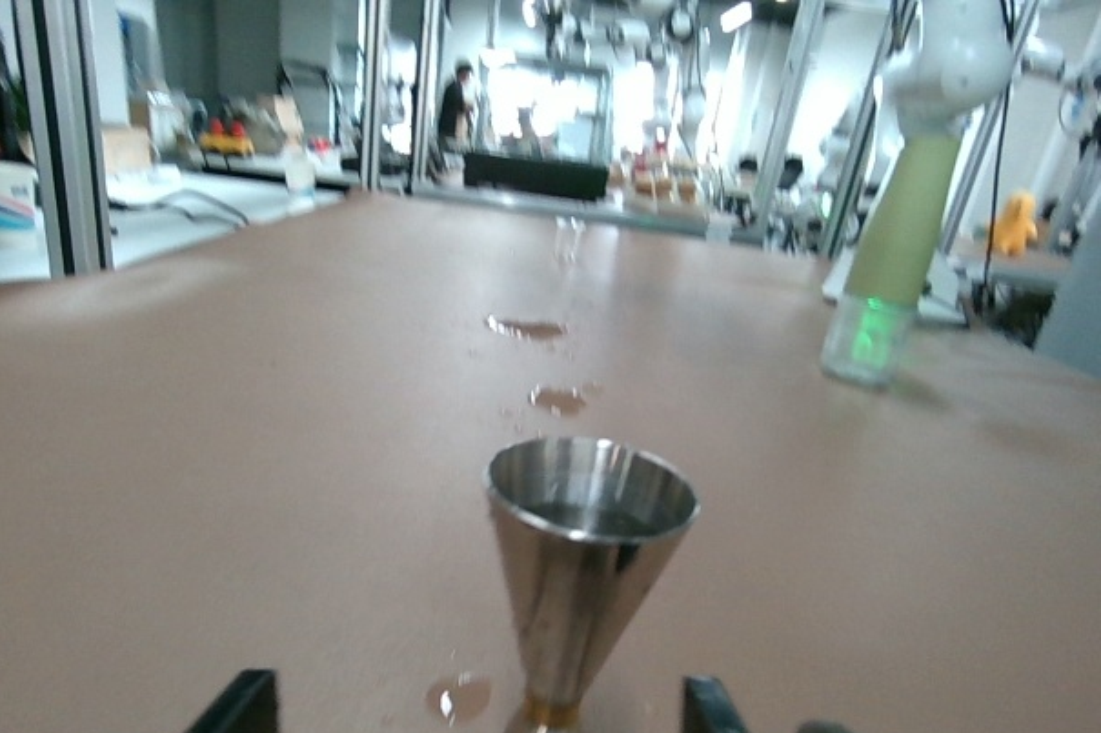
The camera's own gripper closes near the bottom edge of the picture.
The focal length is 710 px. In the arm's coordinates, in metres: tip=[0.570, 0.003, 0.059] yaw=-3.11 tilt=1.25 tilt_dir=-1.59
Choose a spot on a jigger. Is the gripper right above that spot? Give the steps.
Jigger: pixel (588, 582)
Spot straight below the gripper: below the picture
Error right in the picture ~ 0.020 m
Error up in the picture ~ -0.001 m
Picture right, in the arm's axes = (cos(yaw), sin(yaw)) = (cos(-3.11), sin(-3.11)) = (-1.000, -0.032)
Picture up, in the arm's axes = (-sin(yaw), cos(yaw)) = (0.032, -1.000)
Move = error right * picture right + error up * picture up = 0.020 * (-1.000, -0.032) + (-0.001) * (0.032, -1.000) = (-0.020, 0.000) m
Target = tip + move = (0.570, 0.003) + (-0.020, 0.000) = (0.550, 0.003) m
Distance to move = sqrt((-0.020)**2 + 0.000**2) = 0.02000 m
Lined up (within 0.02 m)? 0.02000 >= 0.02, so no
